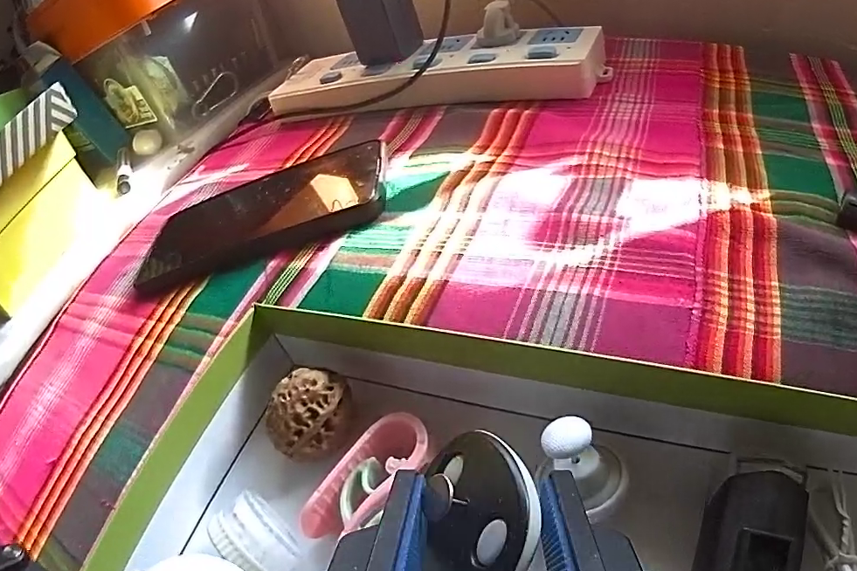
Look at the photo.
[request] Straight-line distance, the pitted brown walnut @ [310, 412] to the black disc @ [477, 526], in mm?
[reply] ~77 mm
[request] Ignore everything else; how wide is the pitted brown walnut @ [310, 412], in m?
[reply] ~0.026 m
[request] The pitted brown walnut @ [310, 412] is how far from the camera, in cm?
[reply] ~16.1 cm
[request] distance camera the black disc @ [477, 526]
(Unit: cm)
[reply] ~10.7 cm
